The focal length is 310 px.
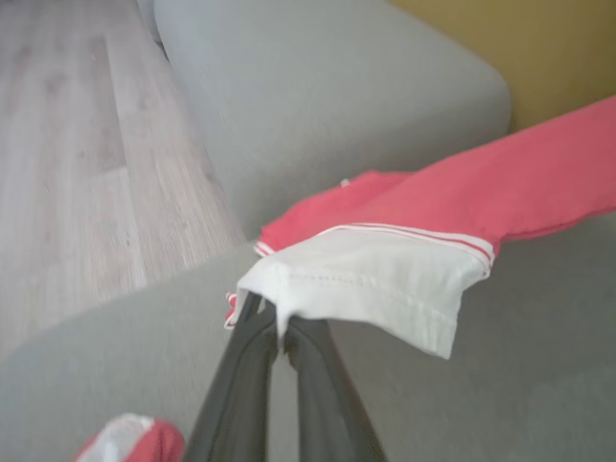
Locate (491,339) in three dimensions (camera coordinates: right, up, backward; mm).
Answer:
(164, -97, -288)

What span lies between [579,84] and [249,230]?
0.66 m

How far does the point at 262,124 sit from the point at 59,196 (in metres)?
0.82

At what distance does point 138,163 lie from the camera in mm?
1020

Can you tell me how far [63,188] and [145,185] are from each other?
0.947 ft

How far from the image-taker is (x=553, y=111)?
2.121 ft

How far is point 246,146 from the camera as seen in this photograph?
1.753 ft

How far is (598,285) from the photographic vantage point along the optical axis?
31.8 centimetres

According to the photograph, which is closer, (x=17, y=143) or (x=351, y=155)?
(x=351, y=155)

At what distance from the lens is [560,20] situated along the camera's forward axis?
0.57 m

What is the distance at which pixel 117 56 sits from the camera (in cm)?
150.4

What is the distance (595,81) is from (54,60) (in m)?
2.16

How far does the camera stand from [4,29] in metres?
1.86

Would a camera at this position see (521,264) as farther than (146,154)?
No

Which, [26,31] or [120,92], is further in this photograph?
[26,31]

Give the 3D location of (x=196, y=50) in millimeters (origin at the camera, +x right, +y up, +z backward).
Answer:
(-271, 438, -745)

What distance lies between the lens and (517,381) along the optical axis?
26.6 cm
